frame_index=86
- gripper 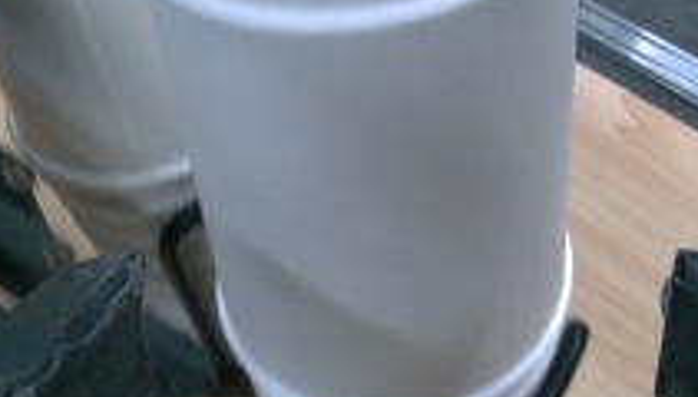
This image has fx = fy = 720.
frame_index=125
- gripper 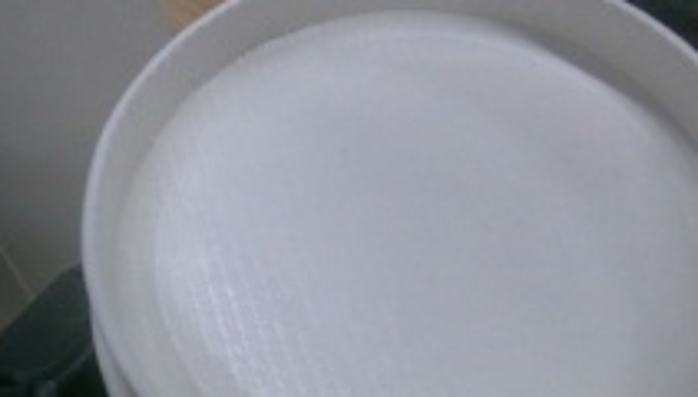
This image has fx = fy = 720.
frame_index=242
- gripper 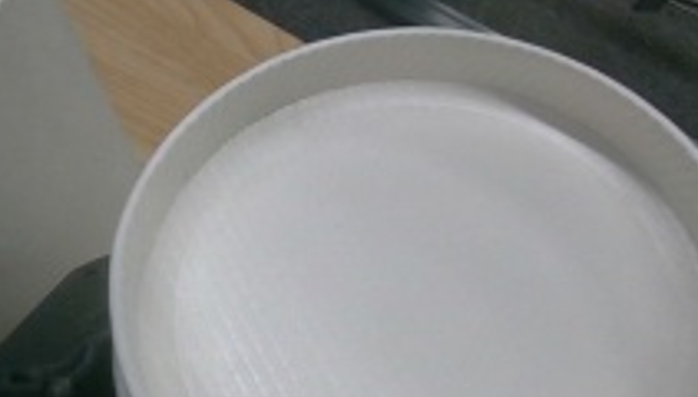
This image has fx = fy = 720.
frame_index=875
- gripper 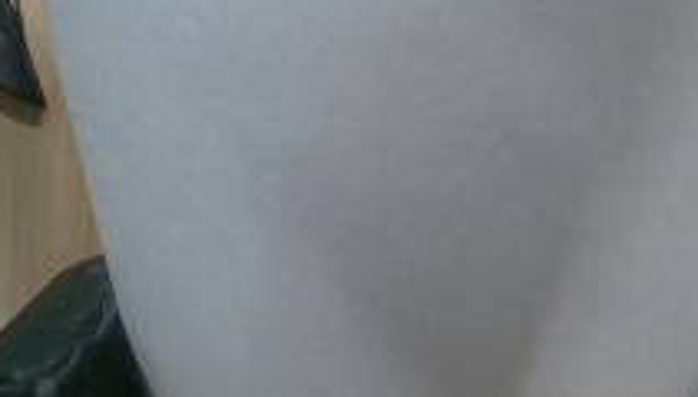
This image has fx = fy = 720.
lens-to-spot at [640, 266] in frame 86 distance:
13.3 inches
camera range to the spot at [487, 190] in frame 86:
4.7 inches
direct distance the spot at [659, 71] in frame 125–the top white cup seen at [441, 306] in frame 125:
1.7 inches
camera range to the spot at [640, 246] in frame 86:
13.5 inches
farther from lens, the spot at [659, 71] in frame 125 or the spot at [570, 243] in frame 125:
the spot at [659, 71] in frame 125
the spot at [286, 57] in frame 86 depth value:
3.9 inches
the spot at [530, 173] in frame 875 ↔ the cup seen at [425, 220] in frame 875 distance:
0.3 inches
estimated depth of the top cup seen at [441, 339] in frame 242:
2.9 inches
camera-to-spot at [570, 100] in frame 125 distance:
2.8 inches
